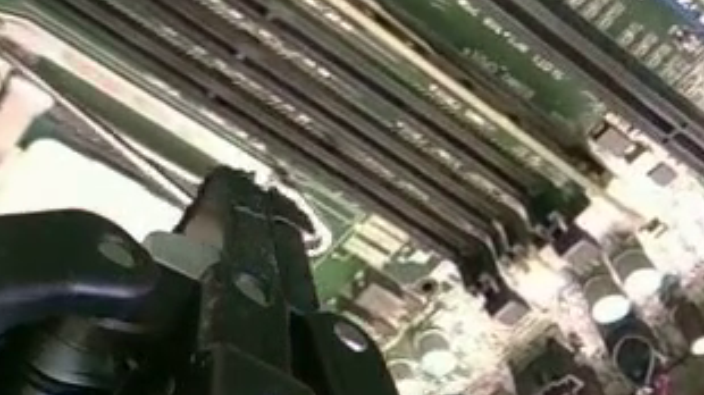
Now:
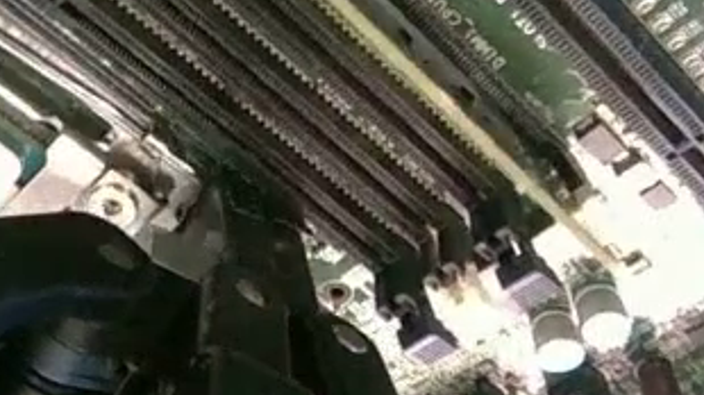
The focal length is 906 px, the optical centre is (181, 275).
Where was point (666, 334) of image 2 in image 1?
[690, 283]
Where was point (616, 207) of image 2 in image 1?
[633, 187]
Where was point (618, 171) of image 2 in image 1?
[630, 160]
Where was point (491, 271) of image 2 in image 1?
[548, 246]
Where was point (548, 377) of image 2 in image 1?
[604, 329]
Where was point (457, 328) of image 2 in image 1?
[529, 294]
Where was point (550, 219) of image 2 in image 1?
[586, 201]
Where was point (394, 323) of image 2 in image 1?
[480, 298]
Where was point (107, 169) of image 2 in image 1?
hidden
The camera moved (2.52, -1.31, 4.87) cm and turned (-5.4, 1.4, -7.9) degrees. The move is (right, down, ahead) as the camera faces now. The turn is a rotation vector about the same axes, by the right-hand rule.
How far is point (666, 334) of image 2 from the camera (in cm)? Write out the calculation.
Match in image 1: (690, 283)
Lens distortion: small
Without the rotation = (690, 283) rotated by (5.4, -1.4, 7.9) degrees = (661, 266)
Shift in y = 266 - 334 = -68 px
Pixels from centre = 266 - 275 = -9 px
Depth = (focal length * move down - pixels from centre * move ahead) / shift = (906 * (-1.31) - (-9) * 4.87) / (-68) = (-1186.86 - (-43.83)) / (-68) = -1143.03 / (-68) = 16.8 cm
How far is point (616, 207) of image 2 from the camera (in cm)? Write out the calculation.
Match in image 1: (633, 187)
Lens distortion: small
Without the rotation = (633, 187) rotated by (5.4, -1.4, 7.9) degrees = (624, 163)
Shift in y = 163 - 207 = -44 px
Pixels from centre = 163 - 275 = -112 px
Depth = (focal length * move down - pixels from centre * move ahead) / shift = (906 * (-1.31) - (-112) * 4.87) / (-44) = (-1186.86 - (-545.44)) / (-44) = -641.42 / (-44) = 14.6 cm
